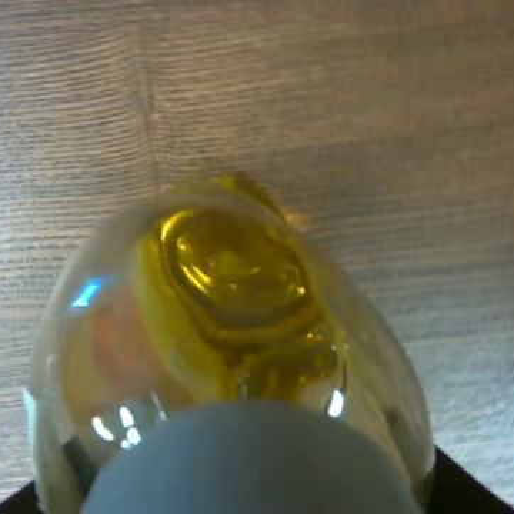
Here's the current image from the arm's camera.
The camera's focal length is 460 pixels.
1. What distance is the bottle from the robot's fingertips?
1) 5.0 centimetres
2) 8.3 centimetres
2)
